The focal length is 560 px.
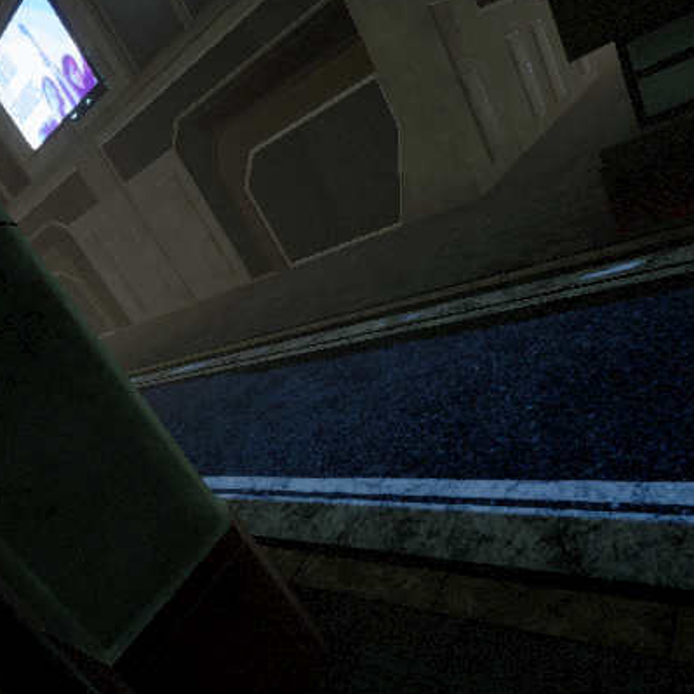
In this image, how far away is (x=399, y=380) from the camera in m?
6.20

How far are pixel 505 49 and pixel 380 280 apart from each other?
26.8ft

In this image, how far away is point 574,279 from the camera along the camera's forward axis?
6252mm

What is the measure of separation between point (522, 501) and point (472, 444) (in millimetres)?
870

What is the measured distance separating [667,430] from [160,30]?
15300 mm

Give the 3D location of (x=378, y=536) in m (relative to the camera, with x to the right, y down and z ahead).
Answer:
(0.23, 1.40, 4.09)

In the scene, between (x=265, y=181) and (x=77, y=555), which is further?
(x=265, y=181)

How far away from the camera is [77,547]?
2397 millimetres

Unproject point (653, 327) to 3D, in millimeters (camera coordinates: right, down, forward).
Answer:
(2574, -158, 4667)

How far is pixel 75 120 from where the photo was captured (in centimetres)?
1716

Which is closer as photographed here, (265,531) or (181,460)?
(181,460)

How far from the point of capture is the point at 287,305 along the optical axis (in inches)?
475

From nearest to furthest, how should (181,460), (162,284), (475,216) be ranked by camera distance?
(181,460), (475,216), (162,284)

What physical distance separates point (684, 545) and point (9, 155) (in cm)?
2451

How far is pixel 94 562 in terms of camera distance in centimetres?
244

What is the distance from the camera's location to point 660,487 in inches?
127

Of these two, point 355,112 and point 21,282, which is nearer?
point 21,282

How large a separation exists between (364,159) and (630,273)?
28.1ft

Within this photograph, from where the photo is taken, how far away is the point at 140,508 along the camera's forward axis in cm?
262

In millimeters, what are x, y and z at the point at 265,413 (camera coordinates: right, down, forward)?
(-1076, 873, 7307)

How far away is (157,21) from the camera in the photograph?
1418cm

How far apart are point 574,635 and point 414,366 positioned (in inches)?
151

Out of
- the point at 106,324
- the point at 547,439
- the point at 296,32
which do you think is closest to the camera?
the point at 547,439
